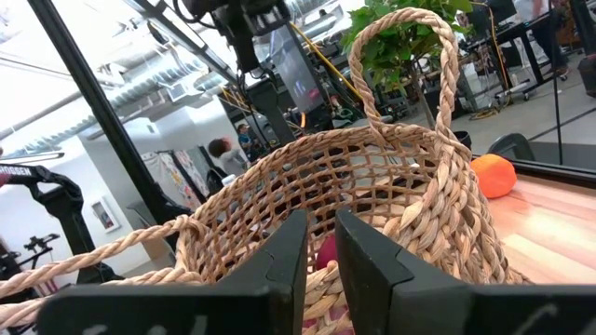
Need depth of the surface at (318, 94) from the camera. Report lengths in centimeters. 108.1
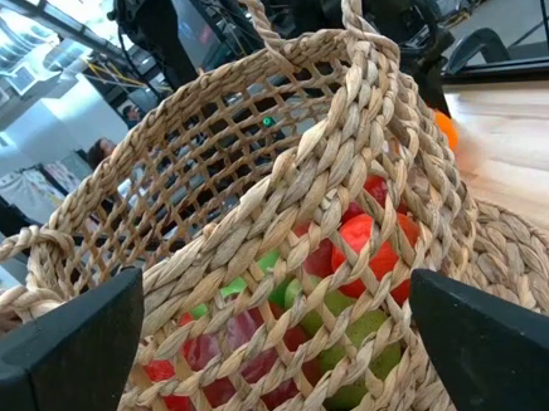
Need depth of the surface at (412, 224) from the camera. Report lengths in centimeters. 20.6
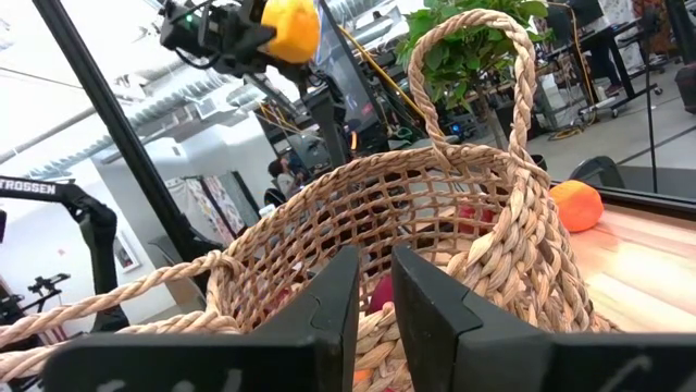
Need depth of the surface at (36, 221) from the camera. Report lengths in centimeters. 460.4
